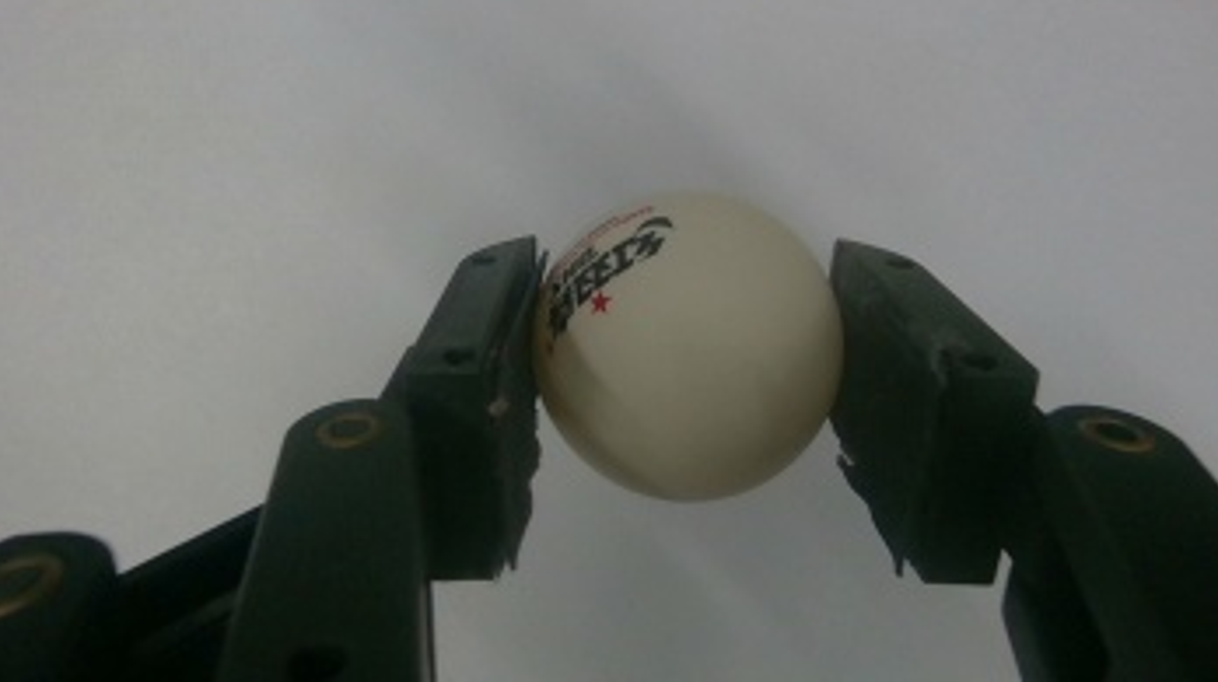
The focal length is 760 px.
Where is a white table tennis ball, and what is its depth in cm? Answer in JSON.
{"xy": [638, 323], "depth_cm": 8.6}
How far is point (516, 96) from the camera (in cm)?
21.6
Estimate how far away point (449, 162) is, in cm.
20.9
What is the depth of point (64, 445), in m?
0.18
